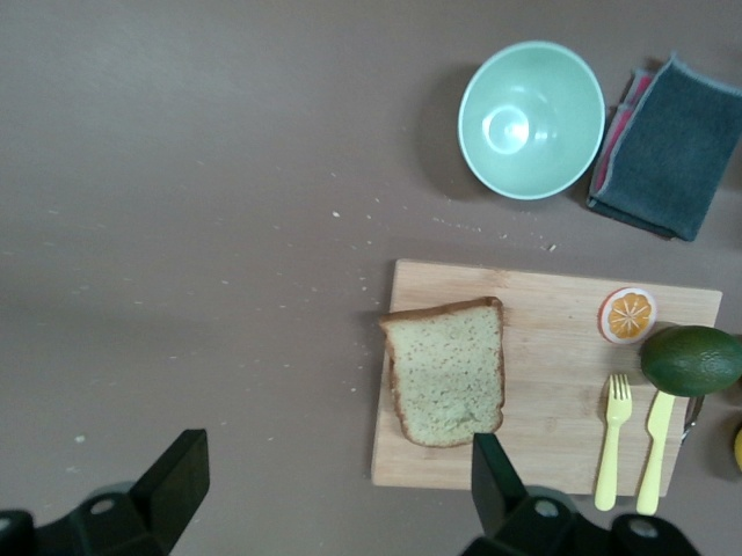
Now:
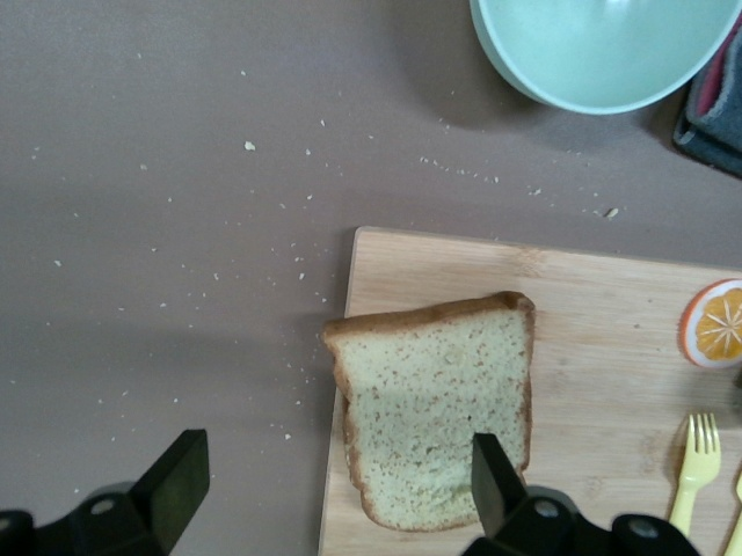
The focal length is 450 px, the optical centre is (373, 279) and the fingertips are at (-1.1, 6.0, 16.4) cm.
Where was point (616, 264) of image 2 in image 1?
[555, 279]
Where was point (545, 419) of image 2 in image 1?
[515, 377]
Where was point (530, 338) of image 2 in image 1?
[501, 323]
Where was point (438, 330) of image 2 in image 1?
[446, 319]
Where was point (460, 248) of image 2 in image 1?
[459, 271]
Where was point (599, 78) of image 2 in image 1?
[533, 175]
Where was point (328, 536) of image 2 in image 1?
[379, 455]
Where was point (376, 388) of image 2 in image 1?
[409, 353]
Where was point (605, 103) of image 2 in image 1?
[536, 192]
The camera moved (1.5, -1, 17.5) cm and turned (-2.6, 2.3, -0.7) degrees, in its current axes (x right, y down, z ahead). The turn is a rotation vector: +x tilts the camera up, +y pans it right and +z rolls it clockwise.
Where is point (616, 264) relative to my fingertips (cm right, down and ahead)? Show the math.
Match in image 1: (555, 279)
Lens distortion: small
Corrected for the turn = (555, 279) rotated by (2.6, -2.3, 0.7) degrees = (535, 261)
Disparity in x = 535 - 616 = -81 px
Pixels from centre = 535 - 373 = 162 px
Depth = (focal length * move right - pixels from centre * move ahead) / disparity = (450 * 1.5 - 162 * 17.5) / (-81) = (675 - 2835) / (-81) = -2160 / (-81) = 26.7 cm
Right of the camera = (x - centre x) * depth / focal length = (616 - 373) * 26.7 / 450 = 14.4 cm
Down from the camera = (y - centre y) * depth / focal length = (264 - 279) * 26.7 / 450 = -0.9 cm
Offset = (right, down, depth) - fingertips = (14.4, -0.9, 26.7) - (-1.1, 6.0, 16.4) = (15.5, -6.9, 10.3) cm
If I closed now, would that point be between the fingertips? no
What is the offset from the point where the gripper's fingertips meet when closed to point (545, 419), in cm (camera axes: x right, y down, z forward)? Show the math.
Match in image 1: (515, 377)
Lens distortion: small
Corrected for the turn = (515, 377) rotated by (2.6, -2.3, 0.7) degrees = (493, 356)
Disparity in y = 356 - 419 = -63 px
Pixels from centre = 356 - 279 = 77 px
Depth = (focal length * move down - pixels from centre * move ahead) / disparity = (450 * (-1) - 77 * 17.5) / (-63) = (-450 - 1347.5) / (-63) = -1797.5 / (-63) = 28.5 cm
Right of the camera = (x - centre x) * depth / focal length = (545 - 373) * 28.5 / 450 = 10.9 cm
Down from the camera = (y - centre y) * depth / focal length = (419 - 279) * 28.5 / 450 = 8.9 cm
Offset = (right, down, depth) - fingertips = (10.9, 8.9, 28.5) - (-1.1, 6.0, 16.4) = (12.0, 2.9, 12.1) cm
If I closed now, would that point be between the fingertips? no
